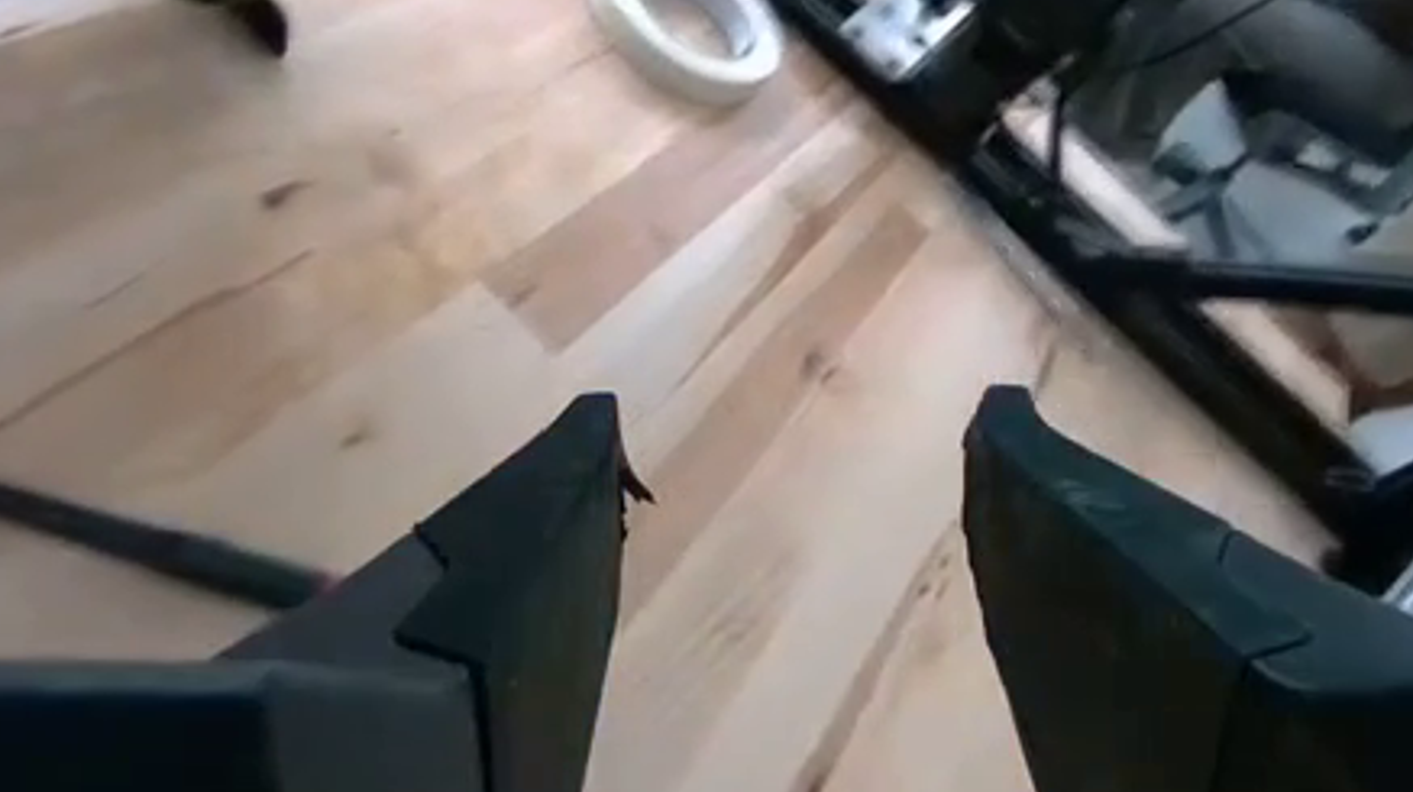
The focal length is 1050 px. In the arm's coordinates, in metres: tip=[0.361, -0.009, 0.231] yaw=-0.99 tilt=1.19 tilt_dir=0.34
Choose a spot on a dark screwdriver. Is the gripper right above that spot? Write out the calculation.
Dark screwdriver: at (24, 505)
Spot straight below the gripper: below the image
Error right in the image ≈ -0.090 m
Error up in the image ≈ 0.087 m
Image right, in the arm's axes = (cos(yaw), sin(yaw)) = (cos(-0.99), sin(-0.99)) = (0.549, -0.836)
Image up, in the arm's axes = (-sin(yaw), cos(yaw)) = (0.836, 0.549)
Move = error right × image right + error up × image up = -0.090 × (0.549, -0.836) + 0.087 × (0.836, 0.549) = (0.023, 0.123) m
Target = tip + move = (0.361, -0.009) + (0.023, 0.123) = (0.384, 0.114) m
Length of the move = √(0.023² + 0.123²) = 0.125 m
Lined up (within 0.02 m)? 0.125 ≥ 0.02, so no
